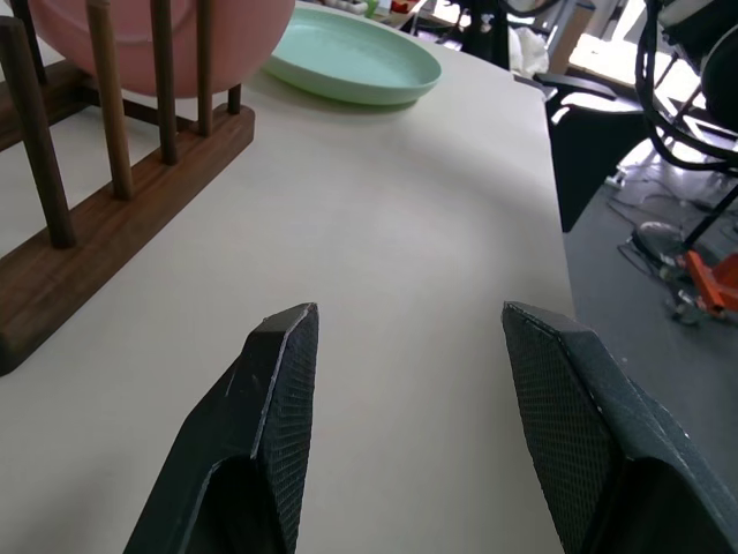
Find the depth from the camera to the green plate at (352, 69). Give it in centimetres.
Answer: 44.6 cm
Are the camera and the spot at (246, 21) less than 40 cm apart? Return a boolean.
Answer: true
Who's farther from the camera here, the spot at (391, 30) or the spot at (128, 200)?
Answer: the spot at (391, 30)
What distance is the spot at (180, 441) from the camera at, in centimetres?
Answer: 6.3 cm
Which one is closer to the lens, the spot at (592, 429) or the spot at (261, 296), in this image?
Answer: the spot at (592, 429)
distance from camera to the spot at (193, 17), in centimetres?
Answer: 22.7 cm
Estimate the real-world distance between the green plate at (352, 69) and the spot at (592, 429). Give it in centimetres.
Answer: 44.8 cm
